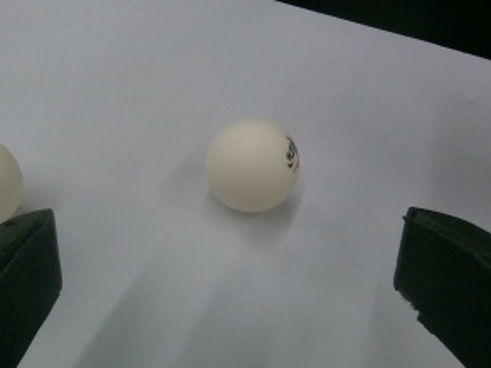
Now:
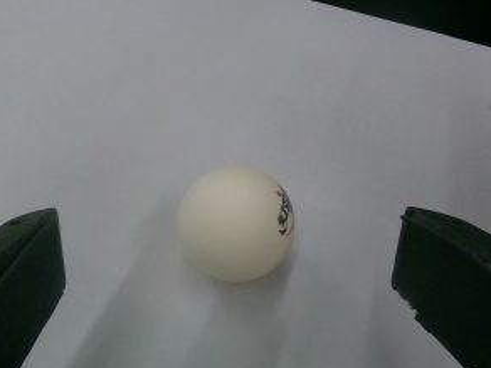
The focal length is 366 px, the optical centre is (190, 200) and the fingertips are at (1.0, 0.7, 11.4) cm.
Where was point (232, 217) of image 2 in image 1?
[250, 152]
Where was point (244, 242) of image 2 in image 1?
[259, 173]
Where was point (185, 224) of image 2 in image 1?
[212, 163]
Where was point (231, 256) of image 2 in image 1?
[248, 185]
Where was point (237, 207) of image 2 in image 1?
[254, 145]
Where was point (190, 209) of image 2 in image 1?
[217, 151]
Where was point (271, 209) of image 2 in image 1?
[281, 148]
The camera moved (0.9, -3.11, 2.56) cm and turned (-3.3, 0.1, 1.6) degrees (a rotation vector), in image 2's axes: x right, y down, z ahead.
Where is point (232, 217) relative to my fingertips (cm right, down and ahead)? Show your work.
Match in image 1: (250, 152)
Lens distortion: small
Without the rotation = (250, 152) rotated by (3.3, -0.1, -1.6) degrees = (248, 129)
Shift in y = 129 - 217 = -88 px
Pixels from centre = 129 - 200 = -71 px
Depth = (focal length * move down - pixels from centre * move ahead) / shift = (366 * (-3.11) - (-71) * 2.56) / (-88) = (-1138.26 - (-181.76)) / (-88) = -956.5 / (-88) = 10.9 cm
Right of the camera = (x - centre x) * depth / focal length = (232 - 190) * 10.9 / 366 = 1.3 cm
Down from the camera = (y - centre y) * depth / focal length = (217 - 200) * 10.9 / 366 = 0.5 cm
From the fingertips = (right, down, depth) - fingertips = (1.3, 0.5, 10.9) - (1.0, 0.7, 11.4) = (0.3, -0.2, -0.5) cm
Would closing now pinch that exact spot? yes
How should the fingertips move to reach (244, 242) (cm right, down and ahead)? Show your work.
Match in image 1: (259, 173)
Lens distortion: small
Without the rotation = (259, 173) rotated by (3.3, -0.1, -1.6) degrees = (258, 150)
Shift in y = 150 - 242 = -92 px
Pixels from centre = 150 - 200 = -50 px
Depth = (focal length * move down - pixels from centre * move ahead) / shift = (366 * (-3.11) - (-50) * 2.56) / (-92) = (-1138.26 - (-128)) / (-92) = -1010.26 / (-92) = 11.0 cm
Right of the camera = (x - centre x) * depth / focal length = (244 - 190) * 11.0 / 366 = 1.6 cm
Down from the camera = (y - centre y) * depth / focal length = (242 - 200) * 11.0 / 366 = 1.3 cm
From the fingertips = (right, down, depth) - fingertips = (1.6, 1.3, 11.0) - (1.0, 0.7, 11.4) = (0.6, 0.6, -0.4) cm
Would closing now pinch that exact spot? yes
